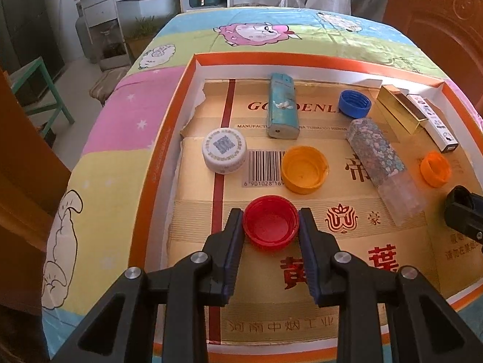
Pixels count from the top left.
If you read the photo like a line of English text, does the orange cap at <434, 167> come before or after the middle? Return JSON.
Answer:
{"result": "after"}
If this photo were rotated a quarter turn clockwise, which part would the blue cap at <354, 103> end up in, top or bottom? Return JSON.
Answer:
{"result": "bottom"}
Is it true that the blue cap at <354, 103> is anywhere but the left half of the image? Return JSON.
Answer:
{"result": "yes"}
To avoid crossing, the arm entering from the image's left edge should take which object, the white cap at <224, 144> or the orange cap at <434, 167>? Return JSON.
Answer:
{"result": "the white cap"}
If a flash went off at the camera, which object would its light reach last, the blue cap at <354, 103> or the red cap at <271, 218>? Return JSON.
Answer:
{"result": "the blue cap"}
